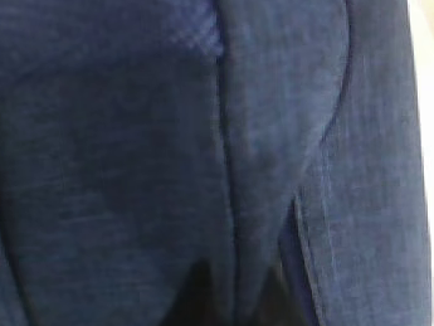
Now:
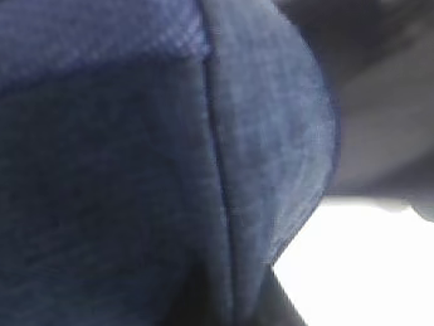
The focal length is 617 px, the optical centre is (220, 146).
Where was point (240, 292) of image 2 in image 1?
on the gripper
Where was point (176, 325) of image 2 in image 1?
on the gripper
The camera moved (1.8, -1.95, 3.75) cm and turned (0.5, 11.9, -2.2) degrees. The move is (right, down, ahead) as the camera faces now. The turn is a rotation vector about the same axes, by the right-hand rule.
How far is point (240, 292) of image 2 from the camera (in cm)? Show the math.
Match in image 1: it moves with the camera, so can't triangulate
Estimated depth ≈ 10.0 cm
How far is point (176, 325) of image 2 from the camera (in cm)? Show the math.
Match in image 1: it moves with the camera, so can't triangulate
Estimated depth ≈ 9.2 cm
